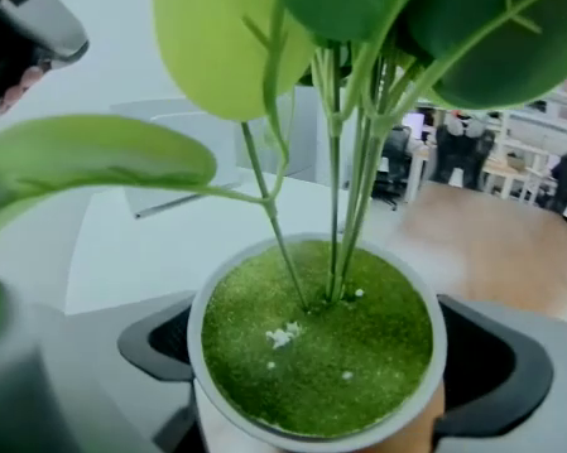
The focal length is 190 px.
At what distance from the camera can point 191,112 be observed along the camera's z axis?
1.321 feet

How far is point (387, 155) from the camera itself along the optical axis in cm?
187.1

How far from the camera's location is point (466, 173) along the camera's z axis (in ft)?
3.63

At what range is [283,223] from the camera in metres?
0.37

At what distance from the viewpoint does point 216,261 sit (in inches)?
11.00

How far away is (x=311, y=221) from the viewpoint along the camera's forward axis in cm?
36.3

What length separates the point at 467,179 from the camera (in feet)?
3.70
